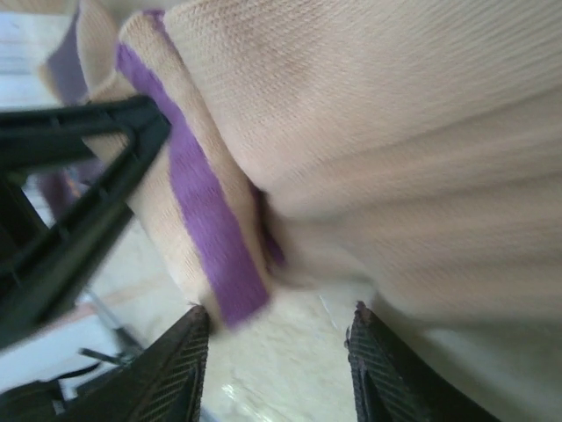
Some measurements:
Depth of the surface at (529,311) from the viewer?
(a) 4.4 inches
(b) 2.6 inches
b

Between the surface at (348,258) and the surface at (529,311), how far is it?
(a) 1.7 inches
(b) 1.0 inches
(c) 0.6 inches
a

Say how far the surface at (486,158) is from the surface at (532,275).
0.9 inches

